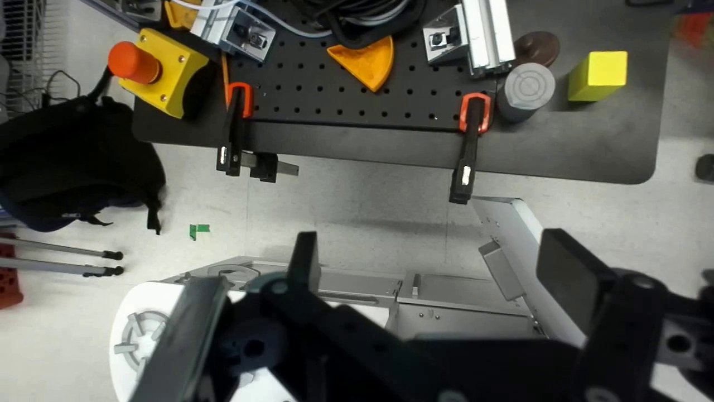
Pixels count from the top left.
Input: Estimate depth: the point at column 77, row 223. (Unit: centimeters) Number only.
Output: 136.9
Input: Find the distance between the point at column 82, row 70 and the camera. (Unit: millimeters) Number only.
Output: 1347
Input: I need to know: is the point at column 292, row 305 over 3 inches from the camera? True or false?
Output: True.
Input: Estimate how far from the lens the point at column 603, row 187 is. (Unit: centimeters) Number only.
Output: 102.4
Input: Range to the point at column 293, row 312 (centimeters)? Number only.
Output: 10.2
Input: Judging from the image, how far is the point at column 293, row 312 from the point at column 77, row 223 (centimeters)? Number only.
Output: 156.4
